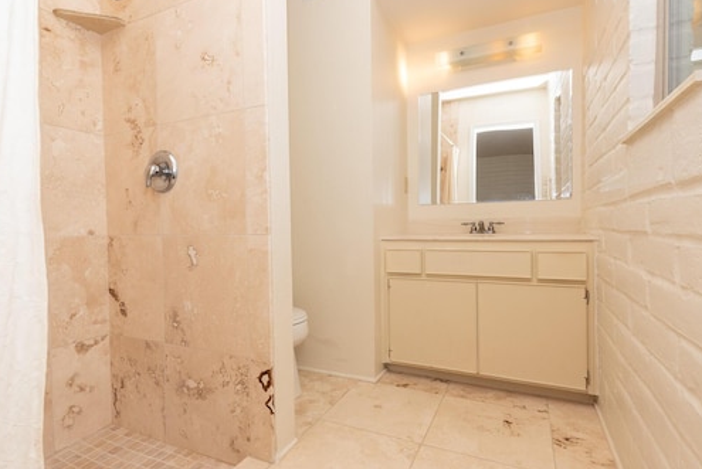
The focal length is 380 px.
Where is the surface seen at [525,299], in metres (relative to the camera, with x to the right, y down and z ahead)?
(0.82, 0.31, 1.87)

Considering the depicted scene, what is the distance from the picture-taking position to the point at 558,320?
1.83 metres

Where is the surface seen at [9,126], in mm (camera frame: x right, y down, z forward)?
(-598, -189, 607)

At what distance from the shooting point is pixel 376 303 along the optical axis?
6.84ft

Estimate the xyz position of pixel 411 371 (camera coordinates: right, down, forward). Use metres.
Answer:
(0.33, 0.76, 2.16)

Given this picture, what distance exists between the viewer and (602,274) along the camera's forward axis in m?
1.64

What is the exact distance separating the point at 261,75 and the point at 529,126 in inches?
69.2

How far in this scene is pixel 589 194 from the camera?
6.34 feet

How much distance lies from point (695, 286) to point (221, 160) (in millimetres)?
1291

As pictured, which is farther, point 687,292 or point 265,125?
point 265,125

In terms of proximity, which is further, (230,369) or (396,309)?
(396,309)

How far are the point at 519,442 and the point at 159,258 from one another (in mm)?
1557

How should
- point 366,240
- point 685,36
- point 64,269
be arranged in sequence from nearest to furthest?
point 685,36, point 64,269, point 366,240

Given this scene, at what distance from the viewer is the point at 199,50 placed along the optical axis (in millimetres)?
1317

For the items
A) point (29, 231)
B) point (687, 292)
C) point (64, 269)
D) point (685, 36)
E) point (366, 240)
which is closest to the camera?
point (29, 231)

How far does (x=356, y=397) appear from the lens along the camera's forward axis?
6.14 feet

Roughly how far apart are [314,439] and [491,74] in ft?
7.41

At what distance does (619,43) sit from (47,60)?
2.10 metres

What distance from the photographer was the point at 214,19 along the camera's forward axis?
129cm

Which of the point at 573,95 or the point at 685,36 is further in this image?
the point at 573,95

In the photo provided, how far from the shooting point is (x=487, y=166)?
240cm

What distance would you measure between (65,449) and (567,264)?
7.30 feet

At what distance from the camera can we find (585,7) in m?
2.13
